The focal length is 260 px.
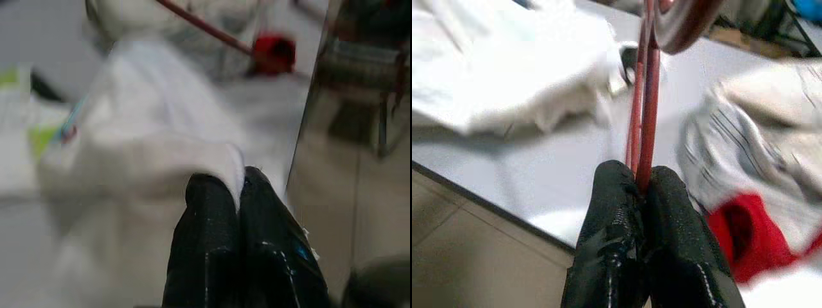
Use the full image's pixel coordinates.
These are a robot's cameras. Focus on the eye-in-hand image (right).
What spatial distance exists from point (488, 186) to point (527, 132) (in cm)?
8.0

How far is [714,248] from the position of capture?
0.203 ft

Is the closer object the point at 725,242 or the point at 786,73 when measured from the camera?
the point at 725,242

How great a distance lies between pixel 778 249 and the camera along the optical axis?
0.632 feet

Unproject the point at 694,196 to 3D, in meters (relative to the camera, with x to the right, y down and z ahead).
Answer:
(0.077, 0.043, 0.253)

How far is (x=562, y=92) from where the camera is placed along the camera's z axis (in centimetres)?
25.7

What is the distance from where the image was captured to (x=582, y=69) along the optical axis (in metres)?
0.262

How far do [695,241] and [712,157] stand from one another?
0.189m

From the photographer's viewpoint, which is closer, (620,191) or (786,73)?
(620,191)

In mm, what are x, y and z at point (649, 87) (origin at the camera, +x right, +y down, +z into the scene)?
(10, -19, 75)

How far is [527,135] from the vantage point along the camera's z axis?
0.946 feet

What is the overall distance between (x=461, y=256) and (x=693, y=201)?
2.902 ft

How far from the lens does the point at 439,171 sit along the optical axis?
23.8cm

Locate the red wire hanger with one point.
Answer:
(647, 96)

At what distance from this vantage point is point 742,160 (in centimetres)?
22.8

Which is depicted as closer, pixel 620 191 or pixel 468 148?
pixel 620 191

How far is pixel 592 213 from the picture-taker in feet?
0.220
